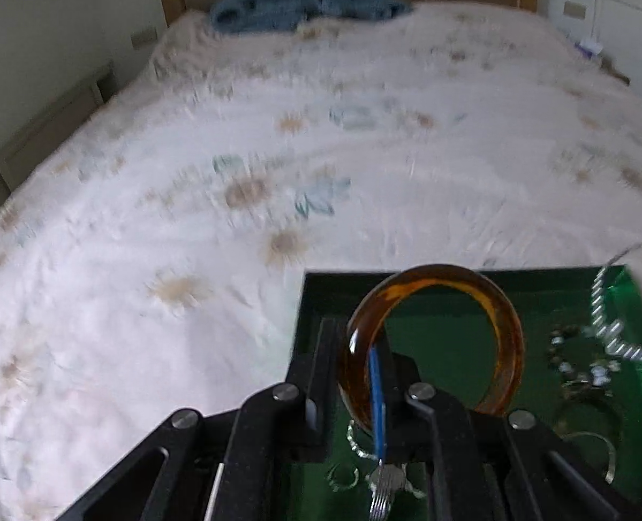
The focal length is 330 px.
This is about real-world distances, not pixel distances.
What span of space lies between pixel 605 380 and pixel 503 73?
2.421 feet

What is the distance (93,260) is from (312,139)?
35.4cm

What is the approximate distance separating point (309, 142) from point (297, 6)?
0.887 meters

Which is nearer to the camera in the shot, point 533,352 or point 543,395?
point 543,395

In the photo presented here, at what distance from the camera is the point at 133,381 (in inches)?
9.63

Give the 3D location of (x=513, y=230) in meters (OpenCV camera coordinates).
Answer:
(0.195, -0.028, 0.293)

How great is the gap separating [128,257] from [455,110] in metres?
0.539

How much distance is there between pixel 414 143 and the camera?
0.419 m

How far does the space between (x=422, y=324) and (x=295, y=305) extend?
0.106 meters

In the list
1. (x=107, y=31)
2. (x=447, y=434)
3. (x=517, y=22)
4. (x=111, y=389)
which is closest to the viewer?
(x=447, y=434)

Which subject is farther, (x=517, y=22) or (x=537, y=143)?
(x=517, y=22)

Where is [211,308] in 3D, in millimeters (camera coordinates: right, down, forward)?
(-99, 44, 286)

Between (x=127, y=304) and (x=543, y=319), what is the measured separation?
39.7cm

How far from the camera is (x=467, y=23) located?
860 millimetres

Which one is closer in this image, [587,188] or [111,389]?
[111,389]

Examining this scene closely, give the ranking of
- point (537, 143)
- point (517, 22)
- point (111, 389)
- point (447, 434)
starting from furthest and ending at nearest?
point (517, 22)
point (537, 143)
point (111, 389)
point (447, 434)

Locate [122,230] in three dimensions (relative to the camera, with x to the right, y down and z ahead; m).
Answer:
(-0.272, -0.037, 0.389)

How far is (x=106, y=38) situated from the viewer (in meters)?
1.238

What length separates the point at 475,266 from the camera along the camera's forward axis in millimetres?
273

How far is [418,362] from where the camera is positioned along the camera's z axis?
0.229 metres

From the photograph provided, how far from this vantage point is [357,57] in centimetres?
75.1

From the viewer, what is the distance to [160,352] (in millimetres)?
261

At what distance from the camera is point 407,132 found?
0.442 meters
